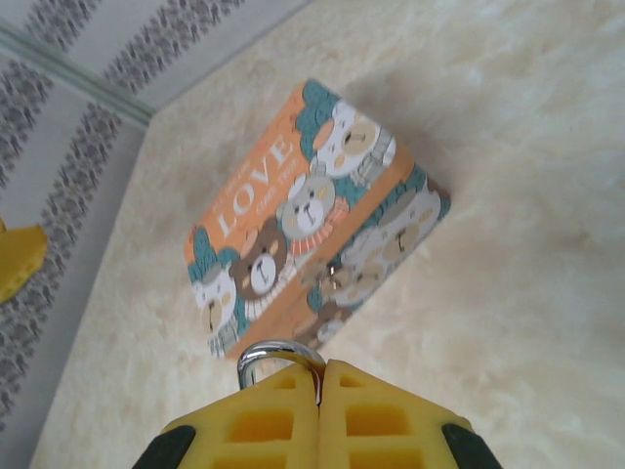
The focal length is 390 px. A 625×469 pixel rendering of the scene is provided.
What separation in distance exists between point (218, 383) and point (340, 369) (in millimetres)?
297

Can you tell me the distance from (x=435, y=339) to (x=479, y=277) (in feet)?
0.14

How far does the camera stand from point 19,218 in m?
0.67

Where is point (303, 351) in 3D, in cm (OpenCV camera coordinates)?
(-0.2, 2.6, 8.9)

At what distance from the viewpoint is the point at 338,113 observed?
24.2 centimetres

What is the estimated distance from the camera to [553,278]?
194mm

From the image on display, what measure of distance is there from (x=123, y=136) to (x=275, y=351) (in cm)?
86.3

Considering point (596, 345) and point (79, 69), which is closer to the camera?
point (596, 345)

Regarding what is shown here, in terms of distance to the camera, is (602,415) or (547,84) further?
(547,84)

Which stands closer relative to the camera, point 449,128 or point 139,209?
point 449,128

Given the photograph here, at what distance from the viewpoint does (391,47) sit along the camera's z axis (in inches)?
13.56

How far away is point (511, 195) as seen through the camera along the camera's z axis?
0.22 metres

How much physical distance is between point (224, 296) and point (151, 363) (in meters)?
0.25

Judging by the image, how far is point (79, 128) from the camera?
756 mm

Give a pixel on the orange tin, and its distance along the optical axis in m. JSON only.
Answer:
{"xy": [294, 200], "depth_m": 0.242}

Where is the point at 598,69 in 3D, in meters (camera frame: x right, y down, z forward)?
(0.161, -0.095, 0.214)

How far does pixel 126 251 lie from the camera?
0.62m

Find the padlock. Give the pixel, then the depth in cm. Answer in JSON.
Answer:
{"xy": [256, 355], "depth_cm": 9.6}

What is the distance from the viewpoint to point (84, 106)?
76.6cm
